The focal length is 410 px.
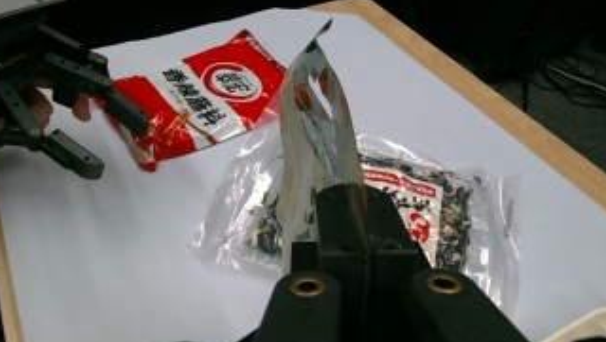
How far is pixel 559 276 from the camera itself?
1.145 feet

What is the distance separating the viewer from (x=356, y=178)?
0.104 m

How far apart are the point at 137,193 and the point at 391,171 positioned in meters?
0.241

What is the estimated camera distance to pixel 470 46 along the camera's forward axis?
1.641 metres

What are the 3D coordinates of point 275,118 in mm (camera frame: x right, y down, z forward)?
(-31, -59, 467)

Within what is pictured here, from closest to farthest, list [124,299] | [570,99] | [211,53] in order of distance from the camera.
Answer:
1. [124,299]
2. [211,53]
3. [570,99]

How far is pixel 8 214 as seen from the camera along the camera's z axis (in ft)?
1.208

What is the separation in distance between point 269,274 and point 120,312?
0.117m

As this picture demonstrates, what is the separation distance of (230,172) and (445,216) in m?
0.209

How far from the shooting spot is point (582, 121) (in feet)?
5.146

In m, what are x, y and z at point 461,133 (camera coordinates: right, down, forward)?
(0.181, -0.043, 0.468)

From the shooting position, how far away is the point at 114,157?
418 mm

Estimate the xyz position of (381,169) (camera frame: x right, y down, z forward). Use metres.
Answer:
(0.076, -0.001, 0.399)

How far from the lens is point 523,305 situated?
0.329 metres

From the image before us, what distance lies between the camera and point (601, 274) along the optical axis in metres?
0.352

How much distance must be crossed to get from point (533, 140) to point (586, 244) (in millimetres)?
156

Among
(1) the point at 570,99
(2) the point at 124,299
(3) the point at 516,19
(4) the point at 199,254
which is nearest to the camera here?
(2) the point at 124,299

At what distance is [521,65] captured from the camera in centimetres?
163.6

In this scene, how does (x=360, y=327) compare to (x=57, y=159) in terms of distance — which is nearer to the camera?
(x=360, y=327)

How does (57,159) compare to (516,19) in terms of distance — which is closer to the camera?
(57,159)

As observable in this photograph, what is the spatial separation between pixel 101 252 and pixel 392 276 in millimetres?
331

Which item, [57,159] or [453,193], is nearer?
[57,159]
